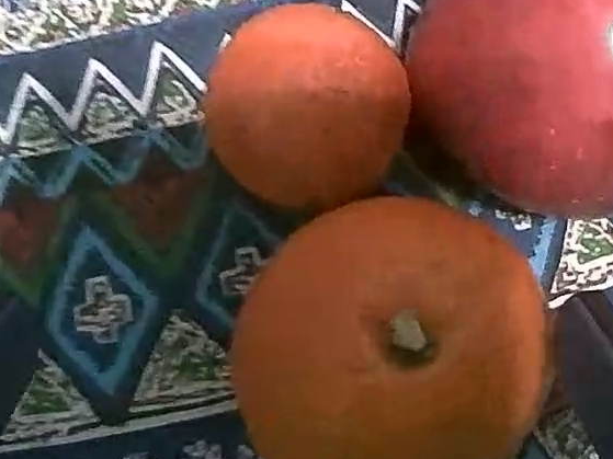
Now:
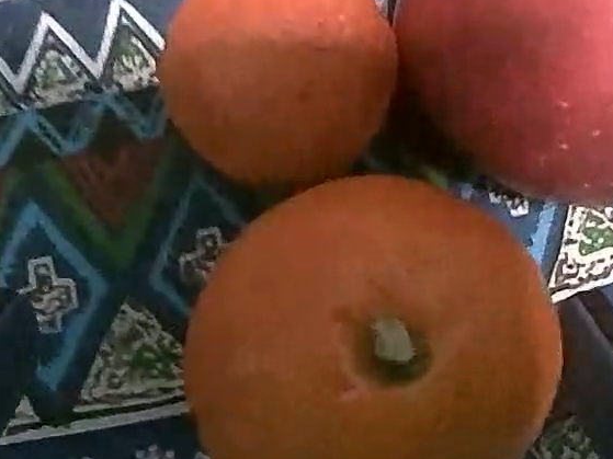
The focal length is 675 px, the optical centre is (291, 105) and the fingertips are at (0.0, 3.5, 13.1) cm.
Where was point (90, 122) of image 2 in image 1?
[138, 155]
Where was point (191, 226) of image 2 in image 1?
[231, 246]
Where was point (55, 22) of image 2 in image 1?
[102, 66]
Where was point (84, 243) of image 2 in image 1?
[136, 263]
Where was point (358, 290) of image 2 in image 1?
[377, 296]
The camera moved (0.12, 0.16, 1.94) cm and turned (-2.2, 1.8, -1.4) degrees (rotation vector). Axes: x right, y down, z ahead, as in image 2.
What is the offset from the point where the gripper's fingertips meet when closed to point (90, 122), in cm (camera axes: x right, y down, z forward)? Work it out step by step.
In image 1: (138, 155)
Lens distortion: too large to triangulate
Depth ≈ 14.8 cm
Right of the camera ≈ -4.6 cm
Down from the camera ≈ 0.4 cm
From the fingertips = (right, down, depth) − fingertips = (-4.6, 0.4, 14.8) − (0.0, 3.5, 13.1) = (-4.6, -3.1, 1.7) cm
If I closed now, would that point be between the fingertips? no
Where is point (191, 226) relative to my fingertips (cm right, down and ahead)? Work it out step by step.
In image 1: (231, 246)
Lens distortion: small
Corrected for the turn = (231, 246) rotated by (2.2, -1.8, 1.4) degrees = (207, 218)
Disparity in x = 207 − 191 = 16 px
Pixels from centre = 207 − 291 = -84 px
Depth = (focal length × move right − pixels from centre × move ahead) / disparity = (675 × 0.12 − (-84) × 1.94) / 16 = (81 − (-162.96)) / 16 = 243.96 / 16 = 15.2 cm
Right of the camera = (x − centre x) × depth / focal length = (191 − 291) × 15.2 / 675 = -2.3 cm
Down from the camera = (y − centre y) × depth / focal length = (226 − 105) × 15.2 / 675 = 2.7 cm
From the fingertips = (right, down, depth) − fingertips = (-2.3, 2.7, 15.2) − (0.0, 3.5, 13.1) = (-2.3, -0.8, 2.1) cm
If I closed now, would that point be between the fingertips? no
